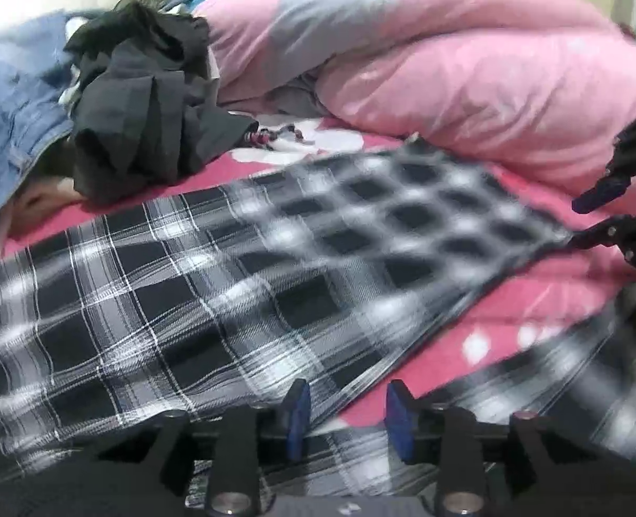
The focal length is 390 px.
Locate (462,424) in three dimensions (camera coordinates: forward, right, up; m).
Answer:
(0.086, 0.035, -0.040)

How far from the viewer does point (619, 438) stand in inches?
5.26

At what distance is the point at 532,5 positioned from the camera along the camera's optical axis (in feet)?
1.233

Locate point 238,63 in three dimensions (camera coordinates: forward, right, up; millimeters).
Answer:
(465, -107, 255)

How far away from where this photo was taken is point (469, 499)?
2.18 inches

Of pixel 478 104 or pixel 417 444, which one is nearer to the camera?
pixel 417 444

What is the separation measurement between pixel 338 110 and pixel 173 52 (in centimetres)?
22.2

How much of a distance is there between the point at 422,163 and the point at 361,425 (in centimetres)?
29.5

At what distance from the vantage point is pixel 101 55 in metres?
0.347

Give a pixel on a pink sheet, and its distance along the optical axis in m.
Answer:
(518, 305), 0.210 m

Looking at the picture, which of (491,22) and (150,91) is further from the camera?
(491,22)

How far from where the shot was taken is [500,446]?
0.081 m

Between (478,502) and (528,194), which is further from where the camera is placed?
(528,194)

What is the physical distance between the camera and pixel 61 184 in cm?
30.5

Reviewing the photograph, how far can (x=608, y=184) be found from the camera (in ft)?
0.585

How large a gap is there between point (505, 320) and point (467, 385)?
0.186 feet

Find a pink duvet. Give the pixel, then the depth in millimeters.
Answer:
(475, 68), 375 millimeters

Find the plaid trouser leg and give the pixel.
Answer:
[250,274]

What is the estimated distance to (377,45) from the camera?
0.432 metres

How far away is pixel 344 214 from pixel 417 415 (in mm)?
197
